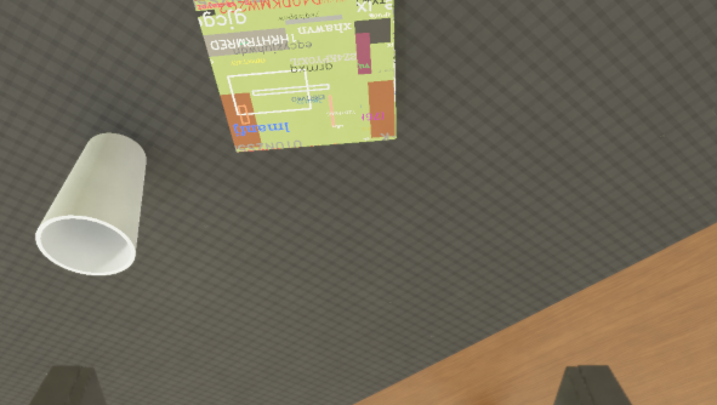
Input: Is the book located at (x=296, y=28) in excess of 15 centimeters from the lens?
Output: Yep
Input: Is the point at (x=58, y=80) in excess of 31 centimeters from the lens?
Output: Yep
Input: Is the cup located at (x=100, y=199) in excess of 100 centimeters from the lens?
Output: Nope
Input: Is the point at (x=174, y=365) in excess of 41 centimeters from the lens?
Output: Yep
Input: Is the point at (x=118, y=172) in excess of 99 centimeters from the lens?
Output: Nope
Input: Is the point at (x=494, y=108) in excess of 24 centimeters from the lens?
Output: Yep
